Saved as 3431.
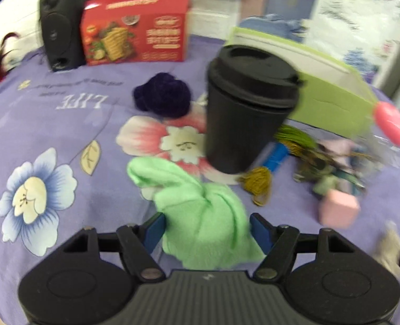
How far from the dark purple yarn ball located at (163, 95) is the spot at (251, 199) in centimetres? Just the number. 16.0
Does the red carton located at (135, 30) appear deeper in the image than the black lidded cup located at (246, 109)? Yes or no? Yes
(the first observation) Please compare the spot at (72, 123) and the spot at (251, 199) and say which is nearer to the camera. spot at (251, 199)
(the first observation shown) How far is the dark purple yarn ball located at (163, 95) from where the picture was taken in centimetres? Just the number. 23.0
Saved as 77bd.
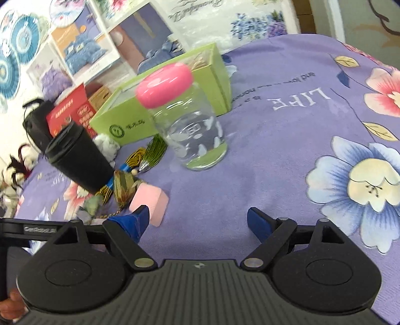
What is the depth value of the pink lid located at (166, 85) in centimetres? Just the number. 16.4
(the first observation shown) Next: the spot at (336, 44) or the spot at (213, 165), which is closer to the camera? spot at (213, 165)
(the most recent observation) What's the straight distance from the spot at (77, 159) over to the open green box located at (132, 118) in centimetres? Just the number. 13.1
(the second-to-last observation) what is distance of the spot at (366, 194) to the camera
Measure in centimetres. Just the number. 21.2
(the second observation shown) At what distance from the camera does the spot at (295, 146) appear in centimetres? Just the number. 19.1
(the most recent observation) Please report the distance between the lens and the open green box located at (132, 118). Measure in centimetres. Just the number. 32.3
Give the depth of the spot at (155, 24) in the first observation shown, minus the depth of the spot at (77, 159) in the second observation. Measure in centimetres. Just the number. 6.4
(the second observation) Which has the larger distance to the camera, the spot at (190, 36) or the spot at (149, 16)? spot at (190, 36)
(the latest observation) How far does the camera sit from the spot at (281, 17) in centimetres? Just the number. 36.2
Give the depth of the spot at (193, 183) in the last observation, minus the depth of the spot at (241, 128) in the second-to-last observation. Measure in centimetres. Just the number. 6.8
